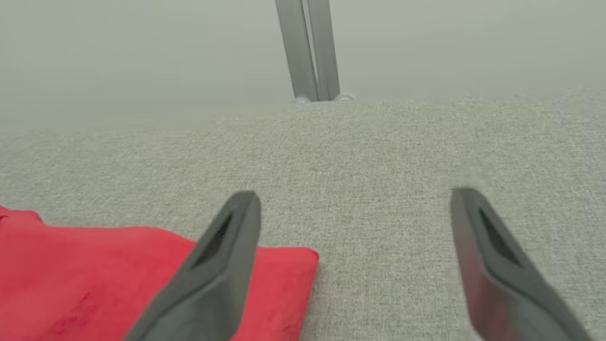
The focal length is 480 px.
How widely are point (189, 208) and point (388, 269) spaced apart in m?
0.139

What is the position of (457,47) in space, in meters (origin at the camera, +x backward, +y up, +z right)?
(-0.671, 0.177, 0.225)

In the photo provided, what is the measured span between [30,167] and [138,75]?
42.2cm

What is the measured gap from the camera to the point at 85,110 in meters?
0.855

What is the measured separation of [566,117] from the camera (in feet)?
1.142

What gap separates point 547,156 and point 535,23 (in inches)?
16.33

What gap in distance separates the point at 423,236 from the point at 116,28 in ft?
2.176

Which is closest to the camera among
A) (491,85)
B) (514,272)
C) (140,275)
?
(514,272)

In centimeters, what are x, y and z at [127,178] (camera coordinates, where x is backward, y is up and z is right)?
(-36.1, -0.6, -12.8)

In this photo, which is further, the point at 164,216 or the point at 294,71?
the point at 294,71

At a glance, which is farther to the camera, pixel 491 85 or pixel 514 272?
pixel 491 85

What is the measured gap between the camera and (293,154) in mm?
354

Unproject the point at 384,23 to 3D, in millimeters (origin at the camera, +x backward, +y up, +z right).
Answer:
(-673, 210, 118)

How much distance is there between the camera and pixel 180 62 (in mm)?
767

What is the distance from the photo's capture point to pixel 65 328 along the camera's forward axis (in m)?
0.179

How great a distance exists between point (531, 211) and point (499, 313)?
0.206 meters

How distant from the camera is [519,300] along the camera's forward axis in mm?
74

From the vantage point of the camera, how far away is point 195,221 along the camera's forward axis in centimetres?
29.9

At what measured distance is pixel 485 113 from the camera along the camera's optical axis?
37.3 cm

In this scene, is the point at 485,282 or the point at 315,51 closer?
the point at 485,282

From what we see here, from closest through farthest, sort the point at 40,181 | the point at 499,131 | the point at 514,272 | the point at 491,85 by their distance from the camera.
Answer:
the point at 514,272, the point at 499,131, the point at 40,181, the point at 491,85

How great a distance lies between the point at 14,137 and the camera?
472mm

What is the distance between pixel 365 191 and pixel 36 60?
0.735 m
